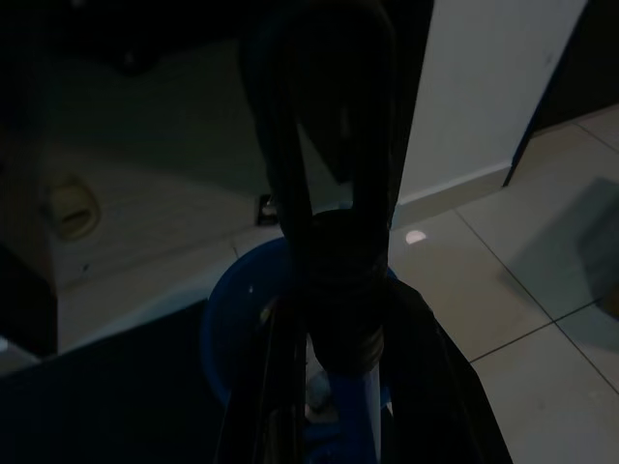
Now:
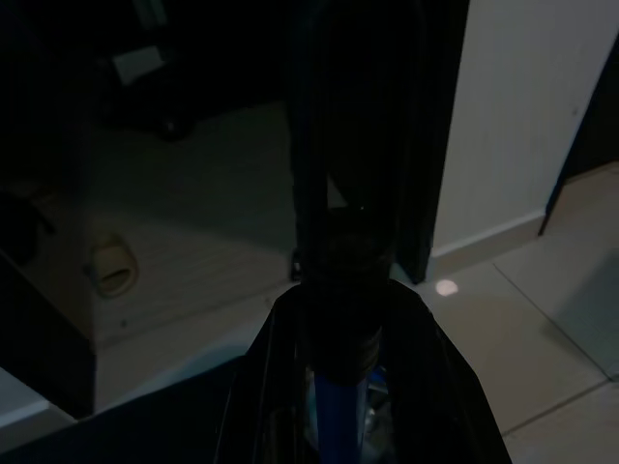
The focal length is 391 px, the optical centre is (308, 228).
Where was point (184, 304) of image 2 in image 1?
[148, 247]
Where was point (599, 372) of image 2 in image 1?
[545, 316]
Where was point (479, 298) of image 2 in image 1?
[441, 245]
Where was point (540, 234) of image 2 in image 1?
[505, 185]
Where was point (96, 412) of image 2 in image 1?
[60, 351]
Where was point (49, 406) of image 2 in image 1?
[9, 347]
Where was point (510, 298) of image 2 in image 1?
[470, 246]
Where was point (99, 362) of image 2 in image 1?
[60, 305]
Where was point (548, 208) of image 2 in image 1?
[515, 159]
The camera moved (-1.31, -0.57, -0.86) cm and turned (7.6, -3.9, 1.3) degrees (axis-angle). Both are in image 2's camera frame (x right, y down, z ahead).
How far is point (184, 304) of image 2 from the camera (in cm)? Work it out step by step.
In image 1: (148, 247)
Lens distortion: small
Corrected for the turn = (148, 247) rotated by (-7.6, 3.9, -1.3) degrees = (177, 302)
Shift in x = 177 - 184 = -7 px, too small to triangulate
Depth: about 92.7 cm
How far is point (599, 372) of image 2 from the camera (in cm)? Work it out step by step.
In image 1: (545, 316)
Lens distortion: small
Corrected for the turn = (545, 316) rotated by (-7.6, 3.9, -1.3) degrees = (597, 372)
Shift in x = 597 - 599 = -2 px, too small to triangulate
Depth: about 73.9 cm
